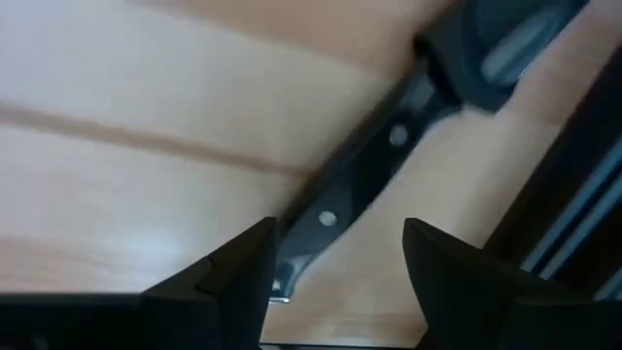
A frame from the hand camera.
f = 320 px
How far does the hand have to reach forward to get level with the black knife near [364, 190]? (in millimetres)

about 6 millimetres

